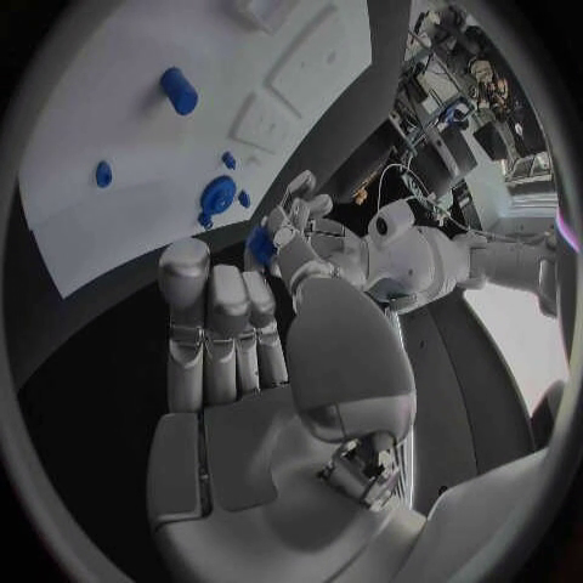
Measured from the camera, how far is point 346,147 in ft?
1.46

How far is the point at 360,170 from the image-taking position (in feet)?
3.72

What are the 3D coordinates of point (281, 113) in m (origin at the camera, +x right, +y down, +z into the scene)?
(-0.009, -0.193, 0.172)

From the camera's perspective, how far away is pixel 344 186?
1261mm

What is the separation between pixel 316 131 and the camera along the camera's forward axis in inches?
10.67

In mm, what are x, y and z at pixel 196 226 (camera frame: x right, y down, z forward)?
(-155, -88, 245)

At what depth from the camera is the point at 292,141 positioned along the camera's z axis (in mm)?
247

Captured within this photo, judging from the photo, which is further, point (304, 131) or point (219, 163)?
point (304, 131)

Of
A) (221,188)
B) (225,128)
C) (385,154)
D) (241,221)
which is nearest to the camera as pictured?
(225,128)

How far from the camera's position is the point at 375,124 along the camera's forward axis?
0.41 metres

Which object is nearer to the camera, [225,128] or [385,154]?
[225,128]

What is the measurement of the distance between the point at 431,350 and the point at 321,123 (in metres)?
2.42

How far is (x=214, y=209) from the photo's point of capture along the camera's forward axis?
0.22 metres

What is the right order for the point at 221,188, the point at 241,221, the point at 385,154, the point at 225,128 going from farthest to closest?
1. the point at 385,154
2. the point at 241,221
3. the point at 221,188
4. the point at 225,128

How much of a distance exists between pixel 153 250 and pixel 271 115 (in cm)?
23.2

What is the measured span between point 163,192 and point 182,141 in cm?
5.6

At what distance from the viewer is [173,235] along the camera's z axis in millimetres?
211

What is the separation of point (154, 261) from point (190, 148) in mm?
173

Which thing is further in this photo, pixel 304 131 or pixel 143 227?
pixel 304 131

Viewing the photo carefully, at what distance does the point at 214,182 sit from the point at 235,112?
0.09 metres

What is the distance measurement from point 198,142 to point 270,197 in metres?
0.27

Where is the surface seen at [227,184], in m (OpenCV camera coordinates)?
(-0.087, -0.124, 0.208)

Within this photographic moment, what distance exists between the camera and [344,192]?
128.5 centimetres
